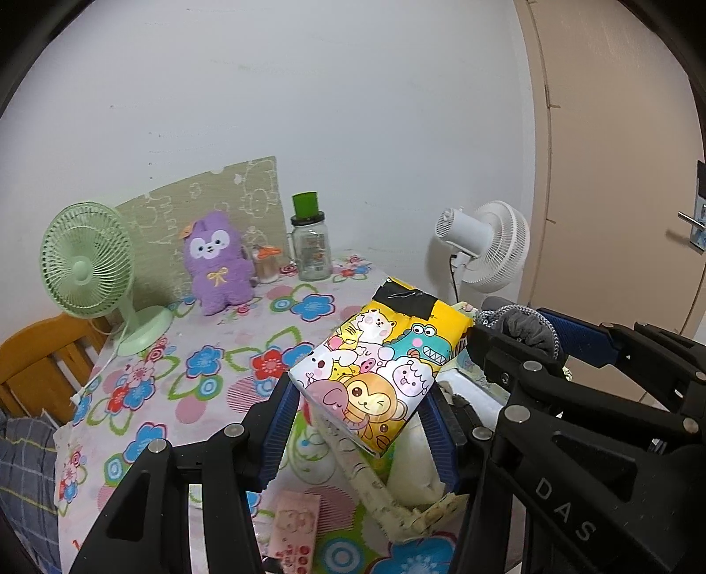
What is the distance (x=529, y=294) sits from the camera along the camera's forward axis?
1.13 m

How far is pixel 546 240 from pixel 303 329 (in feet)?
3.60

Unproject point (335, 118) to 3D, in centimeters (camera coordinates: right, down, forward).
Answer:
(-5.0, -46.9, 55.3)

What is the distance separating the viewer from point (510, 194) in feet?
2.99

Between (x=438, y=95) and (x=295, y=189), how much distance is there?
0.54m

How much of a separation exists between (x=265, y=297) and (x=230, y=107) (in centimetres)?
45.3

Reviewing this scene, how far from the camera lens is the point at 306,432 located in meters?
0.28

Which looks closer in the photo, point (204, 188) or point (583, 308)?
point (204, 188)

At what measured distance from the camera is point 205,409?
0.31 m

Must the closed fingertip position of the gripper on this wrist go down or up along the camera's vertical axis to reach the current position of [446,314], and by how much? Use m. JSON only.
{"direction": "up", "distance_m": 0.032}

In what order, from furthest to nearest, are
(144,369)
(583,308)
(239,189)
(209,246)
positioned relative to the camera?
(583,308)
(239,189)
(209,246)
(144,369)

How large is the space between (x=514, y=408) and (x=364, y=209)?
712 mm

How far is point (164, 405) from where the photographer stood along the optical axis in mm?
309

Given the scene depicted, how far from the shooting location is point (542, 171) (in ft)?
2.70

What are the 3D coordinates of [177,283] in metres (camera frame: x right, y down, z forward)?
(-0.446, -0.064, 0.572)

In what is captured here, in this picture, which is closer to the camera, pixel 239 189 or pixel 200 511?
pixel 200 511

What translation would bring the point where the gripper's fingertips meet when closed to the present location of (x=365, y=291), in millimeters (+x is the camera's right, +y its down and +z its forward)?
(18, -69, 400)

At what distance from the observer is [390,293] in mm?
132

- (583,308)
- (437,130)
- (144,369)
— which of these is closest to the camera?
(144,369)

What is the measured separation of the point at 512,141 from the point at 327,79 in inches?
29.98

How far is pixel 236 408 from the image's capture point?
12.18 inches

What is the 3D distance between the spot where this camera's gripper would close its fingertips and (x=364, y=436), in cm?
4.2

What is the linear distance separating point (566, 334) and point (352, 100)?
70.3cm

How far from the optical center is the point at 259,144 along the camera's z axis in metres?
0.52

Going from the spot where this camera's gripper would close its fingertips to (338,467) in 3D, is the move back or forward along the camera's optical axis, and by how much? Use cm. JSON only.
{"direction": "forward", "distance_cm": 10.9}

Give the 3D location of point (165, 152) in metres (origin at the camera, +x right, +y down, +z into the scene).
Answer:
(-0.426, -0.348, 0.420)

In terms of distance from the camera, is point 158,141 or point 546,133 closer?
point 158,141
